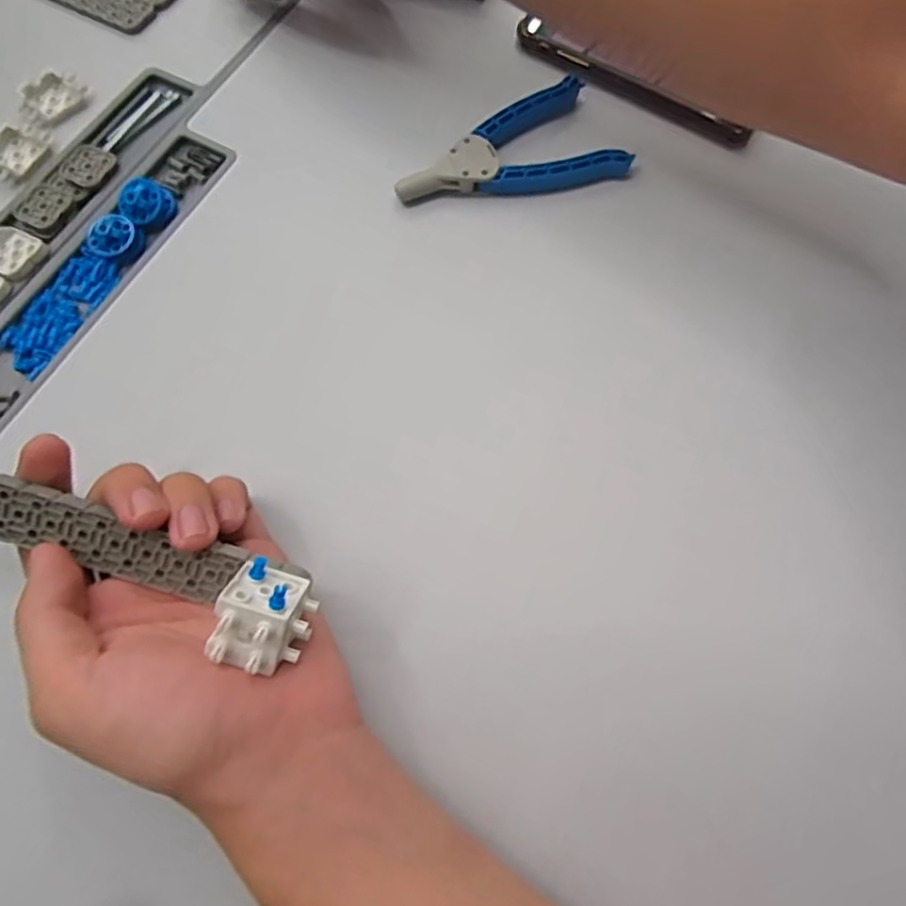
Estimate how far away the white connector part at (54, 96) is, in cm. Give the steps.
Edges: (19, 98), (90, 98)
Physical span across the view ≈ 4.2 cm
Apparent span = 90 - 19 = 71 px
Focal length ≈ 660 px
Distance from the camera = focal length · physical span / apparent span = 660 · 4.2 / 71 = 39.0 cm
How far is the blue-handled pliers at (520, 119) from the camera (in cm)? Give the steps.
Edges: (402, 203), (634, 155)
Physical span across the view ≈ 13.5 cm
Apparent span = √((634 - 402)² + (203 - 155)²) = 237 px
Distance from the camera = focal length · physical span / apparent span = 660 · 13.5 / 237 = 37.6 cm
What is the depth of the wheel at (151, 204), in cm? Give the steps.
Edges: (123, 187), (172, 220)
Physical span across the view ≈ 3.2 cm
Apparent span = √((172 - 123)² + (220 - 187)²) = 59 px
Distance from the camera = focal length · physical span / apparent span = 660 · 3.2 / 59 = 35.8 cm
